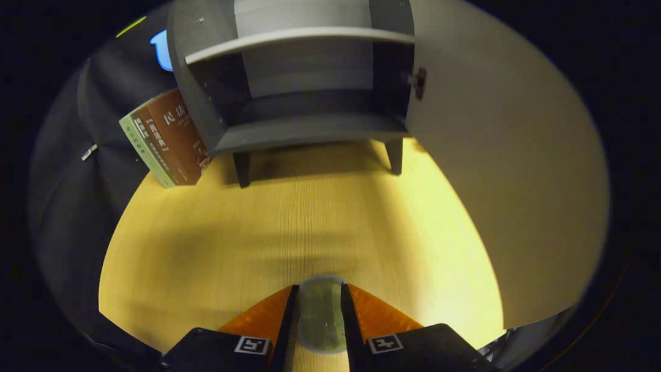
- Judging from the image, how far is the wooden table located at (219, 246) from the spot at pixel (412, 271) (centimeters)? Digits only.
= 29
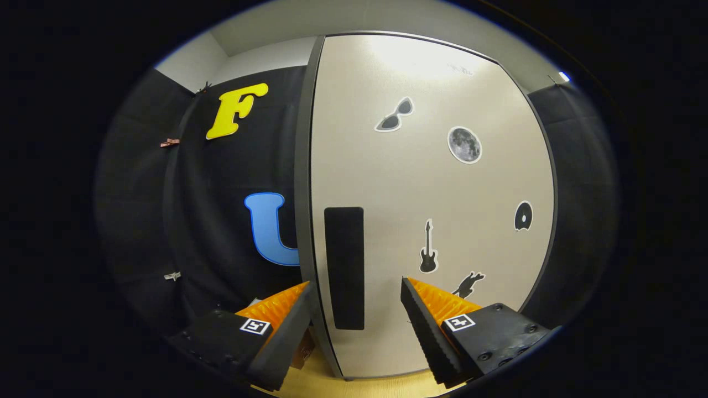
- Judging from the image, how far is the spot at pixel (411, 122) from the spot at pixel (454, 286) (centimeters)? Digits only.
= 22
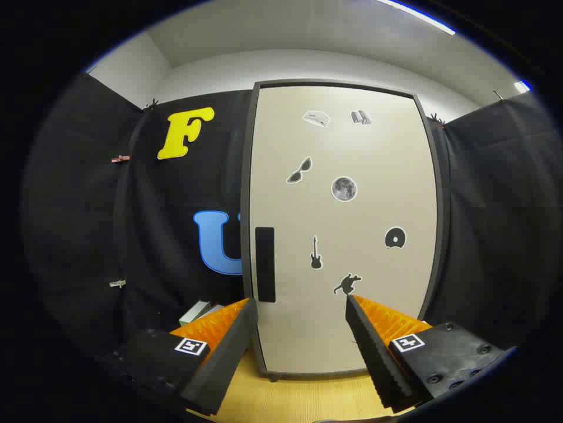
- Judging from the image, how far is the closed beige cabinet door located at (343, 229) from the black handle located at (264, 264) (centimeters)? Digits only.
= 14
